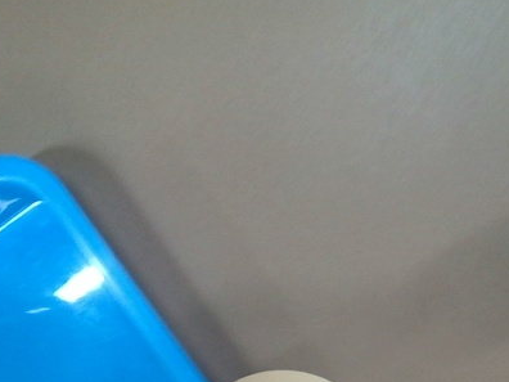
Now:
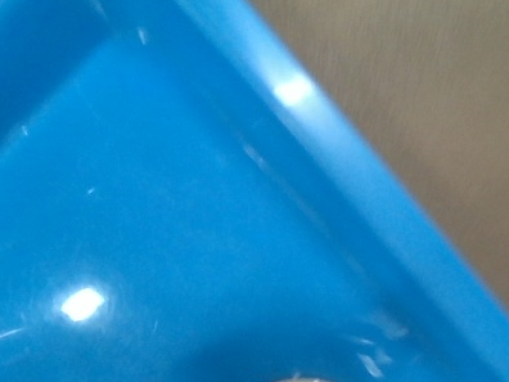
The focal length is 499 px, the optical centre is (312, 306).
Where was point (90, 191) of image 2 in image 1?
[7, 272]
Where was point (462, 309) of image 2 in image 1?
[172, 376]
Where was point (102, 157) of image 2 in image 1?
[15, 256]
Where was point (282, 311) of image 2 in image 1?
[104, 354]
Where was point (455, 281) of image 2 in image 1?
[169, 362]
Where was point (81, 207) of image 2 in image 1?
[2, 280]
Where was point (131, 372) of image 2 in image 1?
[20, 371]
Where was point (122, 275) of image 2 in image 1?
[20, 319]
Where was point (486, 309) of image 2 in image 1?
[185, 379]
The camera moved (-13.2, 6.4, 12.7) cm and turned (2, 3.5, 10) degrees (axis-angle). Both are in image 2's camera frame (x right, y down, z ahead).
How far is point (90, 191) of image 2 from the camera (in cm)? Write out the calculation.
Match in image 1: (7, 272)
Lens distortion: small
Without the rotation = (7, 272) rotated by (-2, -3.5, -10) degrees = (-36, 347)
Shift in y = 347 - 191 = 156 px
Pixels from centre = 347 - 306 = 41 px
Depth = (focal length * move down - pixels from centre * move ahead) / shift = (499 * 6.4 - 41 * 12.7) / 156 = (3193.6 - 520.7) / 156 = 2672.9 / 156 = 17.1 cm
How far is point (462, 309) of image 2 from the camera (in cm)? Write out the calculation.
Match in image 1: (172, 376)
Lens distortion: small
Without the rotation = (172, 376) rotated by (-2, -3.5, -10) degrees = (154, 422)
Shift in x = 154 - 462 = -308 px
Pixels from centre = 154 - 312 = -158 px
Depth = (focal length * move right - pixels from centre * move ahead) / shift = (499 * (-13.2) - (-158) * 12.7) / (-308) = (-6586.8 - (-2006.6)) / (-308) = -4580.2 / (-308) = 14.9 cm
